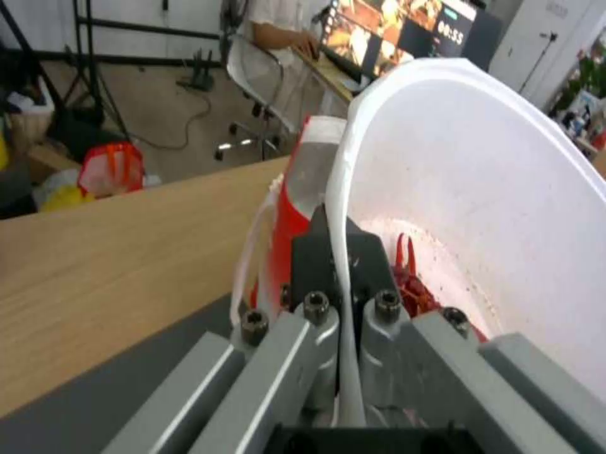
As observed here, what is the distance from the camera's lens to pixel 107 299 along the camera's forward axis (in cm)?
46.7

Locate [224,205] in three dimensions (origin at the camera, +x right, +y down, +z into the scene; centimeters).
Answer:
(-18.1, -3.7, 69.4)

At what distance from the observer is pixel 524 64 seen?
4.343 meters

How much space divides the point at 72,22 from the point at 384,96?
283.3 cm

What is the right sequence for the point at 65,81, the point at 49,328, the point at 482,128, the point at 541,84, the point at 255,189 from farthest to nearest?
the point at 541,84 → the point at 65,81 → the point at 255,189 → the point at 49,328 → the point at 482,128

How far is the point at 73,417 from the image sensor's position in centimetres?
36.6

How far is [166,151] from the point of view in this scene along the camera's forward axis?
2.007m

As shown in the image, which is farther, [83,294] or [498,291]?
[83,294]

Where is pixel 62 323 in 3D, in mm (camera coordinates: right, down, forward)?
(-340, 102, 424)

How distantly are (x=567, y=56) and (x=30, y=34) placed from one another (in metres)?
5.772

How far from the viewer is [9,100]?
144.4cm

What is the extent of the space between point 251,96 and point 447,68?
1.849 m

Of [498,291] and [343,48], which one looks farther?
[343,48]

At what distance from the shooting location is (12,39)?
1.928m

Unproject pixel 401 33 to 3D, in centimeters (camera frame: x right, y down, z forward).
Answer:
(41.3, -62.2, 130.6)

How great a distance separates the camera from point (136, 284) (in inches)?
19.70

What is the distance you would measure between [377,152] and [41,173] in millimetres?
1717

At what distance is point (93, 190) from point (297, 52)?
1.070 metres

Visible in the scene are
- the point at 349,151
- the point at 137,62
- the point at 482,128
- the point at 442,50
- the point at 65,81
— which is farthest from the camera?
the point at 137,62

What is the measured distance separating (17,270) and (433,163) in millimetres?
569

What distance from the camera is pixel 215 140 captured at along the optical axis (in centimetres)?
227.5

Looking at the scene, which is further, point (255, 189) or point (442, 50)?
point (442, 50)

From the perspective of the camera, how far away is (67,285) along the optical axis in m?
0.457
